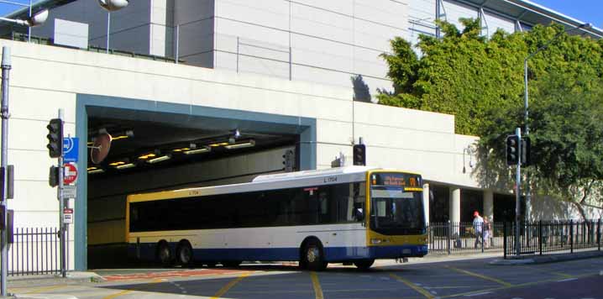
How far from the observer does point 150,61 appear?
28.9 metres

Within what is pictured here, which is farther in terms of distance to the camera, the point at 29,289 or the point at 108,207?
the point at 108,207

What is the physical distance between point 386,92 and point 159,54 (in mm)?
15535

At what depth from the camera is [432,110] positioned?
4719cm

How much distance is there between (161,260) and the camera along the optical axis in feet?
105

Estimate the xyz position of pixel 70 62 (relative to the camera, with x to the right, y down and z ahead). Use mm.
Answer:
(-7697, -2892, 26641)

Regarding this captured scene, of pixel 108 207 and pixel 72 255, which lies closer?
pixel 72 255

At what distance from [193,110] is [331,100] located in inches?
280

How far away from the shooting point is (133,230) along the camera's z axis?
1342 inches

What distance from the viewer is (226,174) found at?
135 feet

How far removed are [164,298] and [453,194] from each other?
2680 centimetres

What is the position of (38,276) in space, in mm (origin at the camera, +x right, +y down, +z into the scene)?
(-7757, 3748, 23594)

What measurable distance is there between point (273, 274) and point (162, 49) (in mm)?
22919

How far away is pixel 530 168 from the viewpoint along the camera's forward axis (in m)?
42.4

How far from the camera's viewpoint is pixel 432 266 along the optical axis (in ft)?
89.9

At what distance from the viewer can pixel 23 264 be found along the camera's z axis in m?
24.5

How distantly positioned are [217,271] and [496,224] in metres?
16.5

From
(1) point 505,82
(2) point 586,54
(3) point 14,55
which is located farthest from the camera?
(2) point 586,54

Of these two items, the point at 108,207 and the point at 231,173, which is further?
the point at 108,207

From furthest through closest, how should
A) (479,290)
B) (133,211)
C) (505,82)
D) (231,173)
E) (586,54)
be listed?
1. (586,54)
2. (505,82)
3. (231,173)
4. (133,211)
5. (479,290)

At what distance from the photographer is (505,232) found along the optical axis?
96.2 feet

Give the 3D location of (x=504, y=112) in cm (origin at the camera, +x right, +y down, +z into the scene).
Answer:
(1101, -203, 4347)

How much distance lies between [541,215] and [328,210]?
24.9 m
